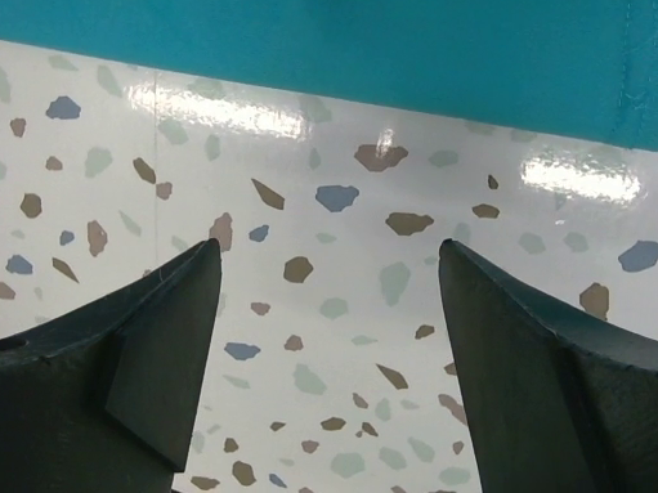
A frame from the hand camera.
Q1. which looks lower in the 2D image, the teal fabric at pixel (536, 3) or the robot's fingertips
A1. the robot's fingertips

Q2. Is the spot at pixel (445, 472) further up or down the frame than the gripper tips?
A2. down

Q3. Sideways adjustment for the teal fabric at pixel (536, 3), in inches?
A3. 2.8 in right

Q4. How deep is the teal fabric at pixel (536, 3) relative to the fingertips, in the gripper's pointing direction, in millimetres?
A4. 77 mm

